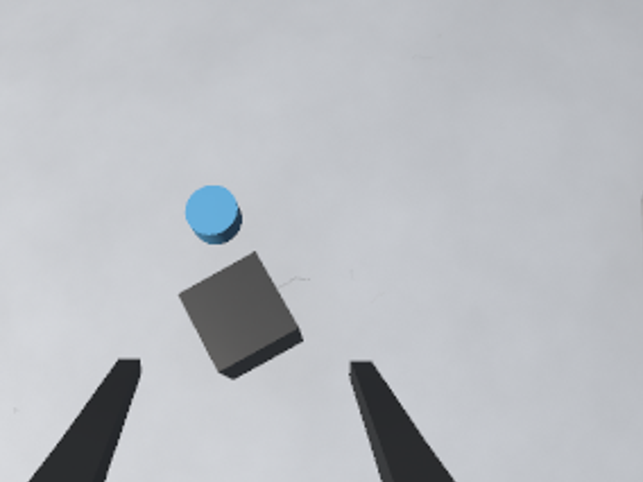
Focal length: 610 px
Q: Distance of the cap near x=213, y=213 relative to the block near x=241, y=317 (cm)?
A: About 6.6 cm
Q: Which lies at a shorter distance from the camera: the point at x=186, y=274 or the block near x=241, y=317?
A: The block near x=241, y=317
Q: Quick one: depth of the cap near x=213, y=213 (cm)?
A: About 30.7 cm
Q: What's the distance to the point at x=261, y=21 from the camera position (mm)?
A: About 364 mm
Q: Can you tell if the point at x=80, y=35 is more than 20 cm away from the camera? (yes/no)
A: Yes
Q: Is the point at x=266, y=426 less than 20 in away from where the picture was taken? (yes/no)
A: Yes
